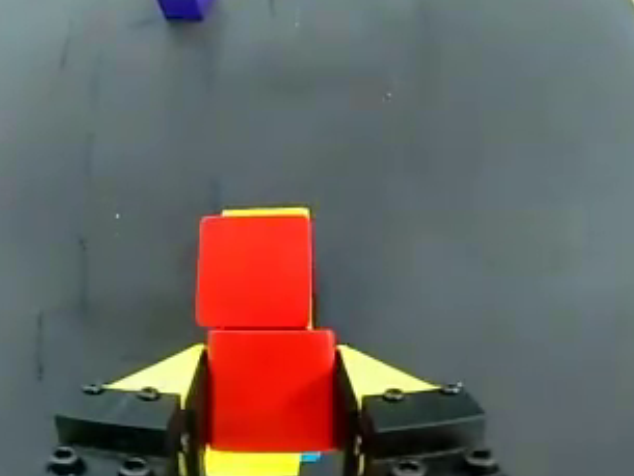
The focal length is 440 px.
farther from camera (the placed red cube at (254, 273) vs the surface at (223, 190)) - The surface at (223, 190)
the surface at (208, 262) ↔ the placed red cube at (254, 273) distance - 0.5 inches
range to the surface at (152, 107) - 10.2 inches
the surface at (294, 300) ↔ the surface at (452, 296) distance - 6.0 inches
